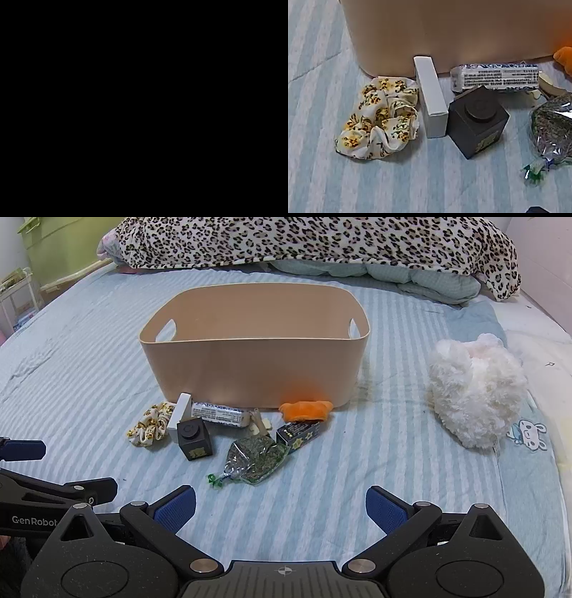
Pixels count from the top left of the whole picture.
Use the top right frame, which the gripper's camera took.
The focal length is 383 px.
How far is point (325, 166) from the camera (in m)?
0.277
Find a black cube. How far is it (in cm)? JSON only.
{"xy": [477, 121], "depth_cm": 25.6}
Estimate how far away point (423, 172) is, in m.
0.275
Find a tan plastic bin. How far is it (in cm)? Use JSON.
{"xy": [480, 8], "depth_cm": 27.4}
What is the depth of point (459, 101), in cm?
26.6
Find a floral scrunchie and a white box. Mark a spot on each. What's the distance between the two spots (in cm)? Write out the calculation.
Floral scrunchie: at (380, 118), depth ≈ 28.4 cm
White box: at (429, 102), depth ≈ 27.5 cm
Difference in the image plane ≈ 3.8 cm
Depth difference = 28.4 - 27.5 = 0.9 cm
Distance = √(difference in the image plane² + depth difference²) = √(3.8² + 0.9²) = 3.9 cm
